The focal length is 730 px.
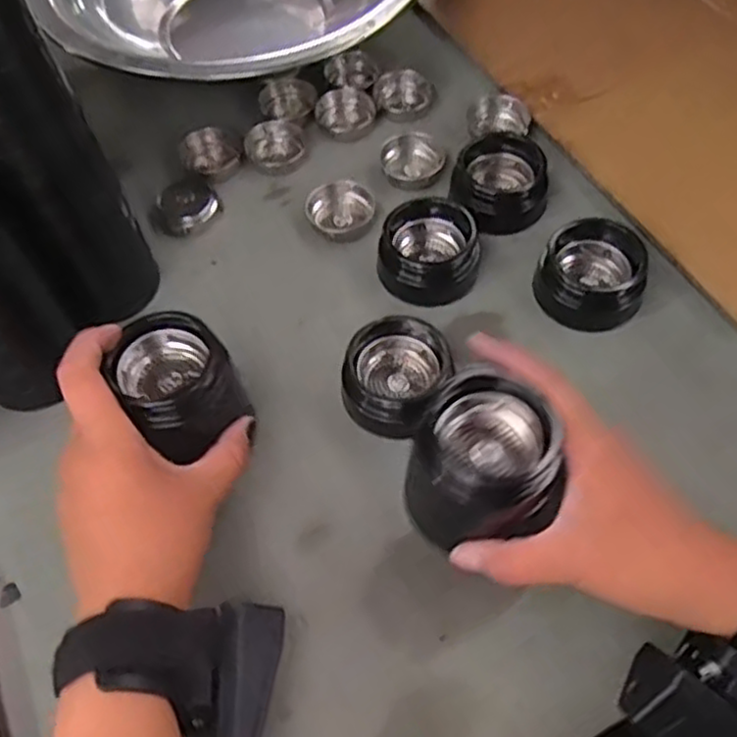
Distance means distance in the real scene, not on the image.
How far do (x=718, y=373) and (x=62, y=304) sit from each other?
375mm

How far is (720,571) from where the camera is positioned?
29.6 centimetres

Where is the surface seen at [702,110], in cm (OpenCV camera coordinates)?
(23.5, -18.2, 51.4)

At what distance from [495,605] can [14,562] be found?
0.804ft

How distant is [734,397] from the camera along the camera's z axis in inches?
15.83

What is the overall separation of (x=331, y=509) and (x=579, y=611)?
13.1 centimetres

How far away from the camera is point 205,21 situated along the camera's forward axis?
0.639m

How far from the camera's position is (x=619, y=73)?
0.544m

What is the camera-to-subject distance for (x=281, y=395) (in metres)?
0.416

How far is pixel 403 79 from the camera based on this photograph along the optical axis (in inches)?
21.39

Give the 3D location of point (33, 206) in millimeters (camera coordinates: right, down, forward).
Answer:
(-173, -84, 378)

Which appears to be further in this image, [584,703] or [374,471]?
[374,471]

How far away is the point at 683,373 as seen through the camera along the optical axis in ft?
1.358

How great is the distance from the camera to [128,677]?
0.925ft

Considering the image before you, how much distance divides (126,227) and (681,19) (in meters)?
0.453

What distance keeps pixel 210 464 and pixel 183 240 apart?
203 mm

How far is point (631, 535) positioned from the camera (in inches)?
12.00

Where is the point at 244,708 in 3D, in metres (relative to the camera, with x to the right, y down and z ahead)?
(-0.053, 0.144, 0.310)

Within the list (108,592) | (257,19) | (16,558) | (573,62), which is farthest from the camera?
(257,19)

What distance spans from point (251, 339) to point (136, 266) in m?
0.085

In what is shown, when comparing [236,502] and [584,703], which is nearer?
[584,703]

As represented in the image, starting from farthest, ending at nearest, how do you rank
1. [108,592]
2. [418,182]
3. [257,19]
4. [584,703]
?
[257,19], [418,182], [584,703], [108,592]

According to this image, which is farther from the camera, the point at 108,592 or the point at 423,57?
the point at 423,57
